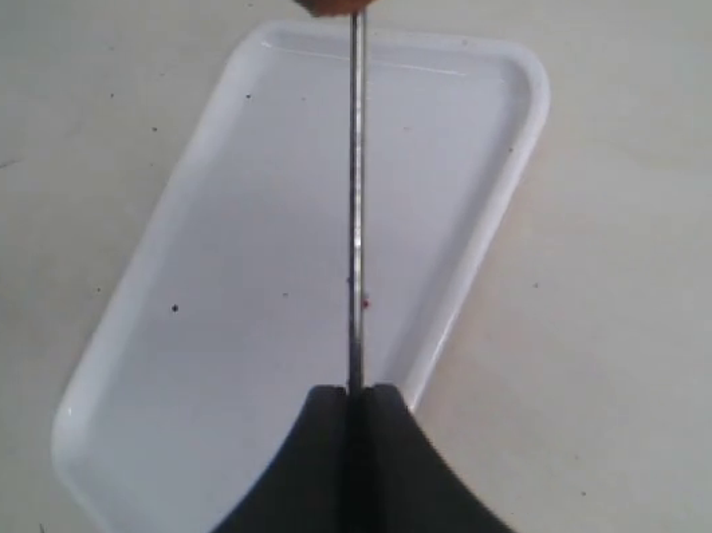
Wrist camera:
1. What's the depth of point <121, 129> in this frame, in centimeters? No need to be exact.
around 40 centimeters
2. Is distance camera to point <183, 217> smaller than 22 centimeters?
no
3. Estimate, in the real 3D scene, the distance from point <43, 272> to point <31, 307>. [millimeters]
around 22 millimeters
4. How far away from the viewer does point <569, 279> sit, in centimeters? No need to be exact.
around 21 centimeters
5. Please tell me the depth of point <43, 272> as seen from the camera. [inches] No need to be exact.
around 16 inches
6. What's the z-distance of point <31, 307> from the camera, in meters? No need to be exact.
around 0.40 meters
